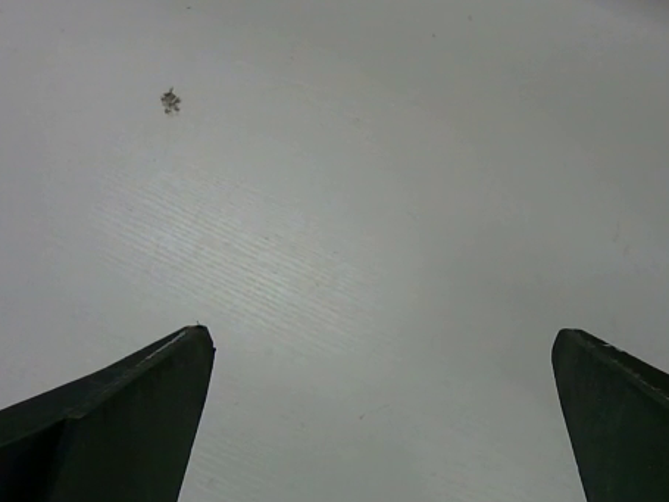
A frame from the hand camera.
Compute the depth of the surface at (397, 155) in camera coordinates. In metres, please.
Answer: about 0.418 m
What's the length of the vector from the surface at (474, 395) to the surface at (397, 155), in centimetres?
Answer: about 17.6 cm
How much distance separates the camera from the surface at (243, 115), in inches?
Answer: about 17.2 in
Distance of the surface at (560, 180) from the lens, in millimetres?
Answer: about 404 mm
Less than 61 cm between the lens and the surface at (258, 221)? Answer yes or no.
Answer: yes
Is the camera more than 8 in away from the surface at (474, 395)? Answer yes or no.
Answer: yes
